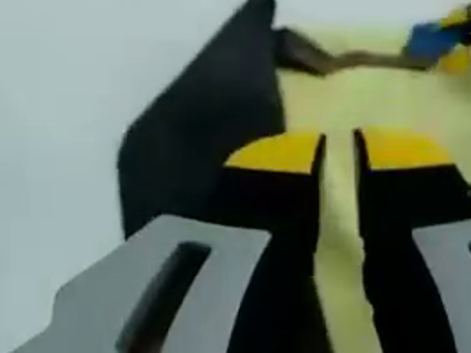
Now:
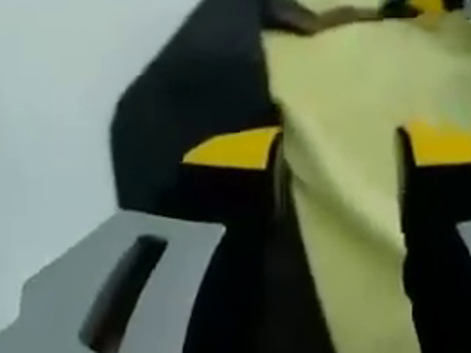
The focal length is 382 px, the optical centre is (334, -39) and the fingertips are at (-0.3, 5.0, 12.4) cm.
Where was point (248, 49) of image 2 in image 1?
[264, 86]
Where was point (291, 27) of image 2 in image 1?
[304, 67]
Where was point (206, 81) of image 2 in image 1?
[221, 115]
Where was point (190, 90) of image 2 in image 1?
[204, 124]
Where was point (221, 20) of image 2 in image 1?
[236, 53]
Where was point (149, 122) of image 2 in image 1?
[160, 154]
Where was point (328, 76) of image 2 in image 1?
[343, 119]
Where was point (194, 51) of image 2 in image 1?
[208, 83]
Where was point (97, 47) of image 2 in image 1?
[107, 72]
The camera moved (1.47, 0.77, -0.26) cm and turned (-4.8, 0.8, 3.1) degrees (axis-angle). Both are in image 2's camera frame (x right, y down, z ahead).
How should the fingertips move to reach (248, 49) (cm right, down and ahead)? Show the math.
Same point in image 1: (264, 86)
Lens distortion: small
Without the rotation = (264, 86) rotated by (4.8, -0.8, -3.1) degrees = (266, 55)
Disparity in x = 266 − 248 = 18 px
Pixels from centre = 266 − 334 = -68 px
Depth = (focal length × move right − pixels from centre × move ahead) / disparity = (382 × 1.47 − (-68) × (-0.26)) / 18 = (561.54 − 17.68) / 18 = 543.86 / 18 = 30.2 cm
Right of the camera ≈ -7.1 cm
Down from the camera ≈ 7.2 cm
Offset = (right, down, depth) − fingertips = (-7.1, 7.2, 30.2) − (-0.3, 5.0, 12.4) = (-6.8, 2.2, 17.8) cm
Would closing now pinch that exact spot? no
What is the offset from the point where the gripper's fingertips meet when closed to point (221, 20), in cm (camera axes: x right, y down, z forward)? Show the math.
Same point in image 1: (236, 53)
Lens distortion: too large to triangulate
Depth ≈ 32.4 cm
Right of the camera ≈ -10.0 cm
Down from the camera ≈ 5.2 cm
Offset = (right, down, depth) − fingertips = (-10.0, 5.2, 32.4) − (-0.3, 5.0, 12.4) = (-9.7, 0.2, 20.0) cm
Would closing now pinch that exact spot? no
